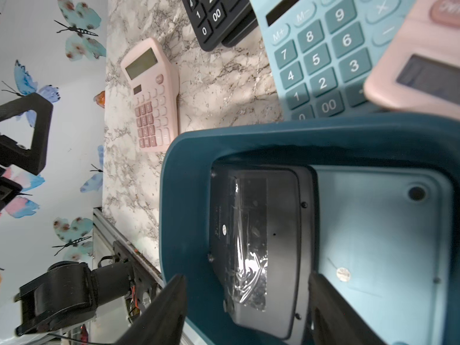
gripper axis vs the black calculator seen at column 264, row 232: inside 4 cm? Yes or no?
yes
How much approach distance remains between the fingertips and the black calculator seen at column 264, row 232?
4.7 cm
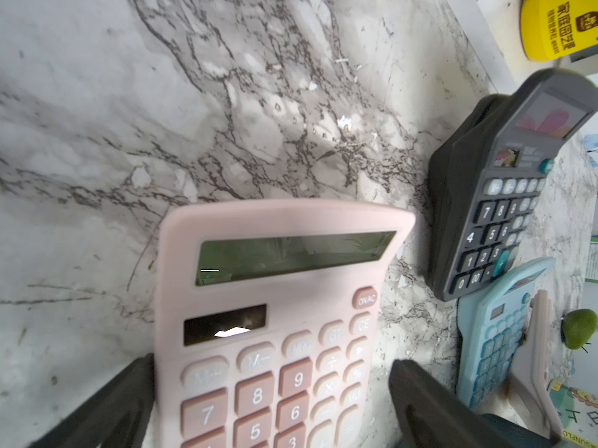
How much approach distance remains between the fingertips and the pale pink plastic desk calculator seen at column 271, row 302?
1.2 cm
